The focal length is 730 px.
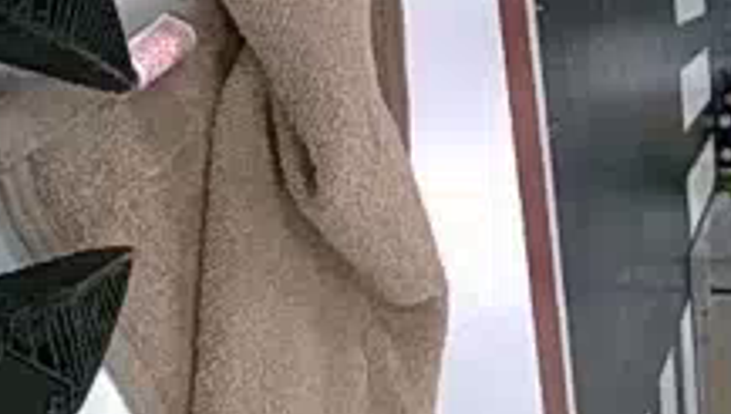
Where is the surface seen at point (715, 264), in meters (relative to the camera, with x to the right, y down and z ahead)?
(3.210, 0.523, 6.608)

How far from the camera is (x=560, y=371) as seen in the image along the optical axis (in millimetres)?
3196

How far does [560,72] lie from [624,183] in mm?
1337

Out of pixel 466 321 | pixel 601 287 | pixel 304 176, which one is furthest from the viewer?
pixel 601 287

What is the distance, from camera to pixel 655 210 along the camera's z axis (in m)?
5.096

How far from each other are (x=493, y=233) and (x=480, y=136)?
6.3 cm

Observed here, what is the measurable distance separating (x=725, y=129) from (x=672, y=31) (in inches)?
109.61

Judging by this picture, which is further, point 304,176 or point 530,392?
point 530,392

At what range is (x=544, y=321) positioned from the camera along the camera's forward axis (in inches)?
119.43

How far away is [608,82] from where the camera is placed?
4.040 metres

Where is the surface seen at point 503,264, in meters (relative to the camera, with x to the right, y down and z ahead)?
(0.090, 0.037, 0.472)

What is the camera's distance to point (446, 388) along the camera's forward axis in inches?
15.86

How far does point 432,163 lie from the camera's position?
1.288 ft

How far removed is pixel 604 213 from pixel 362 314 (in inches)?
150.38

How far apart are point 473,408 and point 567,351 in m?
3.038

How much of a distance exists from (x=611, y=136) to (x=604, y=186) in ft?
1.144

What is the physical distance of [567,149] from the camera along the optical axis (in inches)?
131.83

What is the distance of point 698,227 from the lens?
672.7cm

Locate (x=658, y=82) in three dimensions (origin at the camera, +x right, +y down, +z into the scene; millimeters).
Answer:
(2159, -919, 5264)

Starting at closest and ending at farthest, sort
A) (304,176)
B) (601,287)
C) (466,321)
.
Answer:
(304,176) < (466,321) < (601,287)

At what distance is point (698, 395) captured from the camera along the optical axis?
20.891 feet
